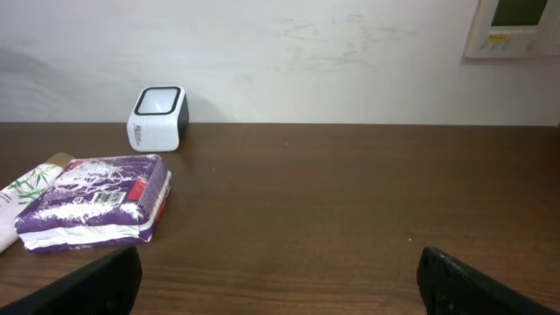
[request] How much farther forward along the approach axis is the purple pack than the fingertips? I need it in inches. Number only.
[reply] 6.9
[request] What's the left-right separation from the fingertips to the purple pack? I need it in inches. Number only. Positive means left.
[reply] 7.5
